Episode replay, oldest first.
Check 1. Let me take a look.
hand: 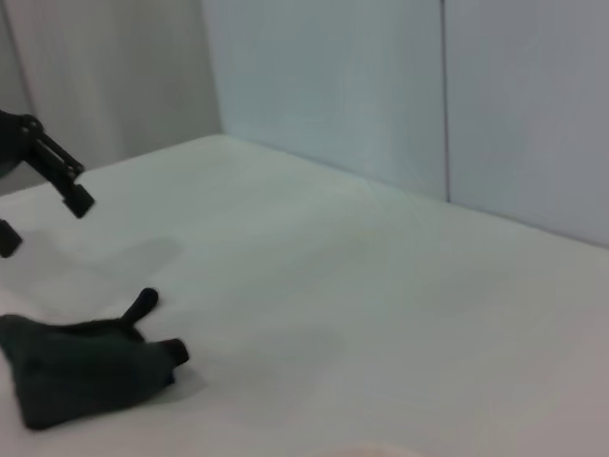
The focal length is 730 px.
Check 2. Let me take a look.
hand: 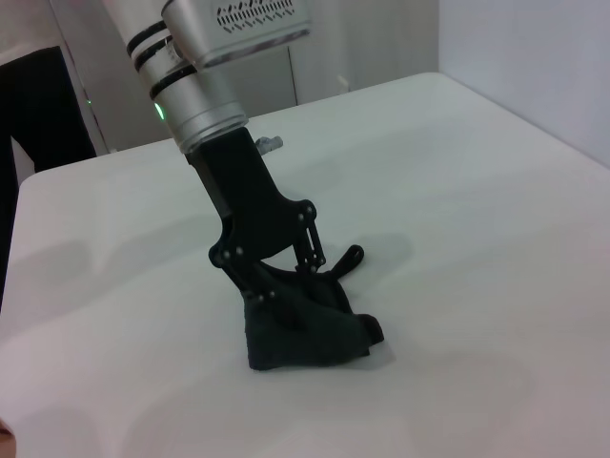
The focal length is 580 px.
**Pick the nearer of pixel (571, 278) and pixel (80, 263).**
Pixel (571, 278) is in front.

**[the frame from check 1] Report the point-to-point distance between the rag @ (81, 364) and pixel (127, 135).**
Around 105.1 cm, point to point.

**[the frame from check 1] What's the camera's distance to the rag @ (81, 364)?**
Looks like 42.3 cm.

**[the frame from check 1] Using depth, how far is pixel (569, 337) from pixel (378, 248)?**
About 17.8 cm, straight-line.

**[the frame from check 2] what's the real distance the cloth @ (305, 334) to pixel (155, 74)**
roughly 19.8 cm

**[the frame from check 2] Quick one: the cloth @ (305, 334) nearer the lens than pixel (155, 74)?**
nope

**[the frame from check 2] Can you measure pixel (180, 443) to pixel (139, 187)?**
approx 35.1 cm

